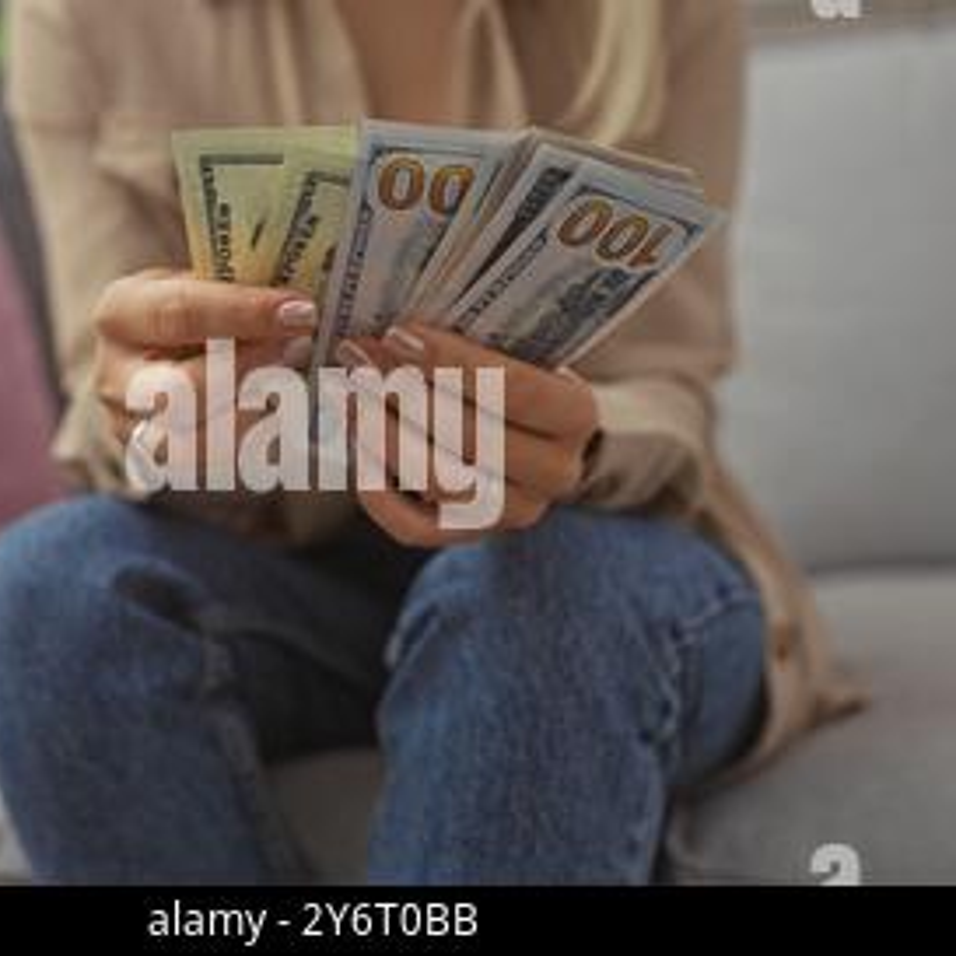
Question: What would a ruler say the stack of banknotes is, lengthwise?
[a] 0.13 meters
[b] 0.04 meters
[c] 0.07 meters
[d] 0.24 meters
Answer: d

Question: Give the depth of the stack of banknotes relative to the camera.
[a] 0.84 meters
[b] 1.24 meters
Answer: b

